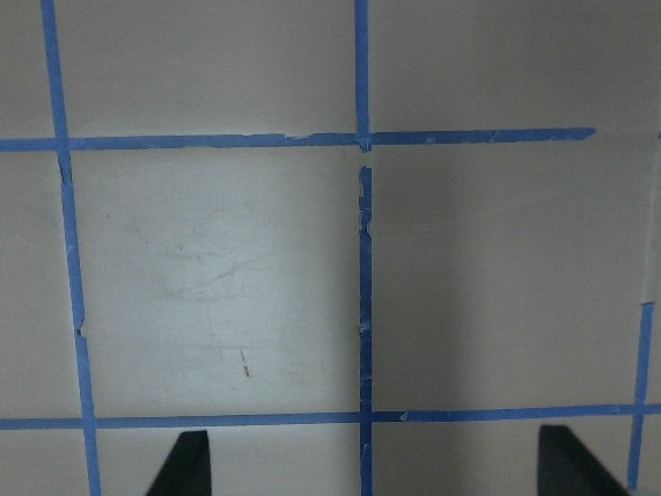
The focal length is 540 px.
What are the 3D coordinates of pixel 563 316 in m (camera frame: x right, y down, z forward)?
(0.198, 0.059, 0.458)

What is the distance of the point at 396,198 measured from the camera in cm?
43.7

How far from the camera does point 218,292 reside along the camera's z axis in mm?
448

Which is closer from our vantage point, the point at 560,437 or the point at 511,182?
the point at 560,437

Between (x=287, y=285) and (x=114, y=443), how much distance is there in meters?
0.209

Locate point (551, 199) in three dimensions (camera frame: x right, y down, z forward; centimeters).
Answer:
(18.1, -3.9, 44.0)

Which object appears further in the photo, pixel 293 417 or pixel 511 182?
pixel 293 417

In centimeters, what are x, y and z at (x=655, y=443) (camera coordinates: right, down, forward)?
(29.1, 17.5, 48.1)

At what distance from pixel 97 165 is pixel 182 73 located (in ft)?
0.326

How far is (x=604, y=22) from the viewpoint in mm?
416

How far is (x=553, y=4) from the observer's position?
0.413 metres

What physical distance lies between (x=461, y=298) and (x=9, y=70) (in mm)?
403

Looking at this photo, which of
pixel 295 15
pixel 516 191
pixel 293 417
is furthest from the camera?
pixel 293 417

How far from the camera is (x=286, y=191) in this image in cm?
43.4

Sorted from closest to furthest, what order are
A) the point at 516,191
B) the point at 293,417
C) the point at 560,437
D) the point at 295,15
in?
the point at 560,437 → the point at 295,15 → the point at 516,191 → the point at 293,417

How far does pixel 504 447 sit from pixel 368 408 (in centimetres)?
12.7

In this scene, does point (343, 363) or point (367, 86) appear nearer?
point (367, 86)

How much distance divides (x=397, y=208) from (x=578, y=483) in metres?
0.329

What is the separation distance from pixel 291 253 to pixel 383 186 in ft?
0.307

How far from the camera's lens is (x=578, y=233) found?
0.445 m

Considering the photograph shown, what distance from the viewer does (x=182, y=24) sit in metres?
0.411

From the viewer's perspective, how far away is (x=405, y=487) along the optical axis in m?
0.483

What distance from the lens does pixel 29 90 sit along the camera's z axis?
0.417 m
